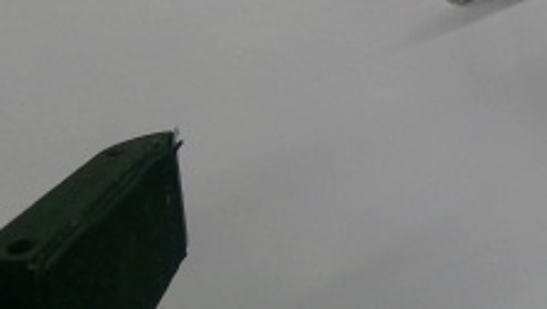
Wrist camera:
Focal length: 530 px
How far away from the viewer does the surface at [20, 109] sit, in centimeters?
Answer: It's roughly 29.1cm from the lens.
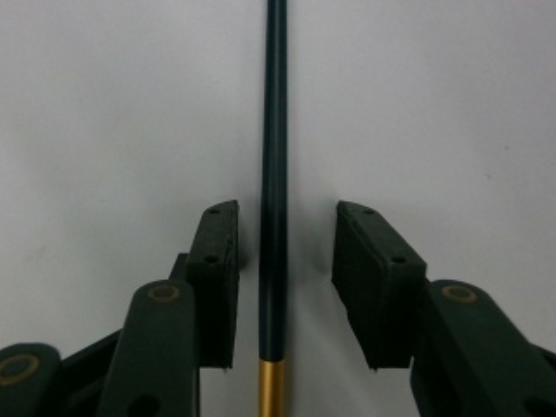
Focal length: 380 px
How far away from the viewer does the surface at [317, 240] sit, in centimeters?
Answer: It's roughly 11.2cm from the lens.
